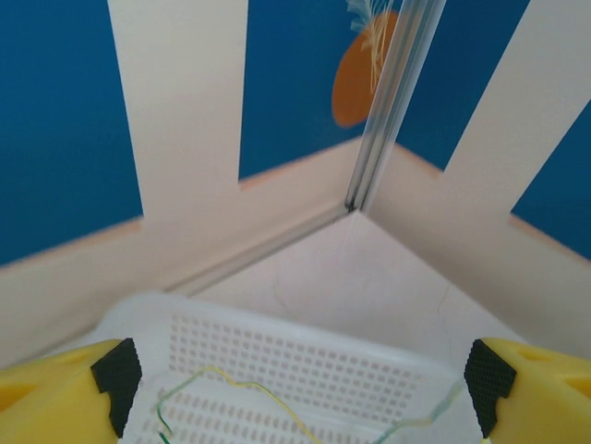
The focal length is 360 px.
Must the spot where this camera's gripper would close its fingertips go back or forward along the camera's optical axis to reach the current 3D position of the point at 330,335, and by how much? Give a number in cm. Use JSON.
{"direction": "forward", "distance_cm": 25.8}

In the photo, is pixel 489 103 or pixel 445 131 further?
pixel 445 131

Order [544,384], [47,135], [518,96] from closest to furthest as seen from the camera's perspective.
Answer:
[544,384], [47,135], [518,96]

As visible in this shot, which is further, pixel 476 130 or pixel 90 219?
pixel 476 130

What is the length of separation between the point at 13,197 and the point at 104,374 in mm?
289

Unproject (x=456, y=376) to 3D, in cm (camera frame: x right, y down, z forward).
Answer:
(15.2, 14.6, 34.1)

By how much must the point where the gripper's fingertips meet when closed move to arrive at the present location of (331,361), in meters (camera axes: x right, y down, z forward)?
(0.034, 0.103, 0.266)

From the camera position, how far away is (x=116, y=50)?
11.05 inches

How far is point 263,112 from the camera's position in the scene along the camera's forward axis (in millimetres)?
423

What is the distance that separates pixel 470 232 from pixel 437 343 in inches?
7.30

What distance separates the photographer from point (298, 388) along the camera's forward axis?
0.382 metres

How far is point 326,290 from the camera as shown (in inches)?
20.39

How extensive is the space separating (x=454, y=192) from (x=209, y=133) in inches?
15.02

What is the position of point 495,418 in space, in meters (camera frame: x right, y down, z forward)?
(0.045, 0.045, 0.082)

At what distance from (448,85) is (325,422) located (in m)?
0.462

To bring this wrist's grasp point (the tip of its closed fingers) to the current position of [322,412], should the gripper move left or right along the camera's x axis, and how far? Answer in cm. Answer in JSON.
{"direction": "right", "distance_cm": 2.7}

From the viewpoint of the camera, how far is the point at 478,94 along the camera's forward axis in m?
0.484

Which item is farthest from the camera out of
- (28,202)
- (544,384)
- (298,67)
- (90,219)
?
(298,67)

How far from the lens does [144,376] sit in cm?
38.2

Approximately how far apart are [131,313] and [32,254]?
10.8cm

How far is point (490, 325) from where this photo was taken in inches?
20.25

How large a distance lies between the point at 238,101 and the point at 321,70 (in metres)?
0.124

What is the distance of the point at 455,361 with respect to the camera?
1.519ft

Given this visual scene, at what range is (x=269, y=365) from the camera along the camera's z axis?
37.0 centimetres

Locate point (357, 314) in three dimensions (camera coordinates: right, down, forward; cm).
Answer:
(8.4, 12.7, 49.5)

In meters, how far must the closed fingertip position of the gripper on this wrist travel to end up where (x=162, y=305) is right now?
0.286

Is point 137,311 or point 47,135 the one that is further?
point 137,311
